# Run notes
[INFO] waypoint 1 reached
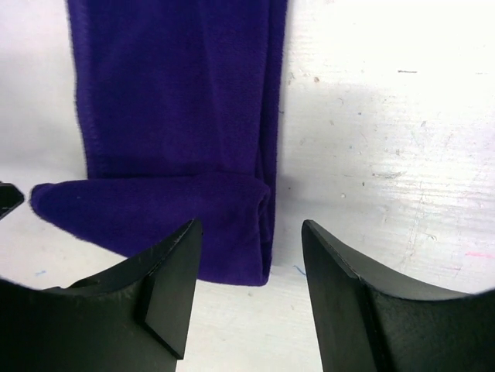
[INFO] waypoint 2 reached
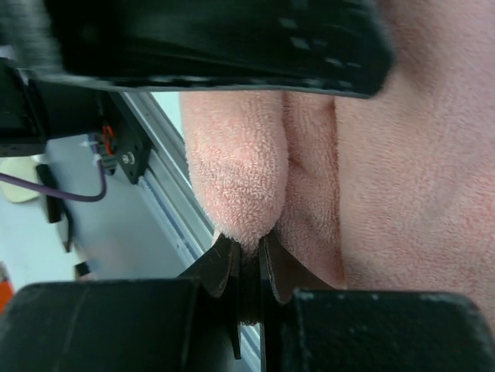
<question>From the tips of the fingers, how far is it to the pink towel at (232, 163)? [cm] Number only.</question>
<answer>5.1</answer>
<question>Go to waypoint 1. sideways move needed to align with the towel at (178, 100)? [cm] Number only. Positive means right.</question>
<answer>-4.8</answer>
